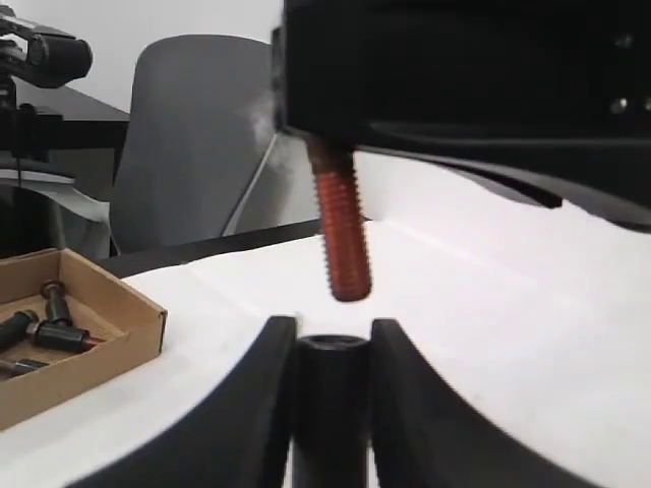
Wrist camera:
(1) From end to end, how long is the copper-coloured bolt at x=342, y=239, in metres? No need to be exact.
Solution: 0.03 m
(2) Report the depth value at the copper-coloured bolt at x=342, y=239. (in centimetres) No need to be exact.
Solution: 9 cm
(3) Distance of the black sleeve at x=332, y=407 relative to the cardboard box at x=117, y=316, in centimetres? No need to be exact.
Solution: 39 cm
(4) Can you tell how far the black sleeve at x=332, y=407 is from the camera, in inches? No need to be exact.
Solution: 4 in
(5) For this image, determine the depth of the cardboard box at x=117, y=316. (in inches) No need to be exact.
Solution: 17 in
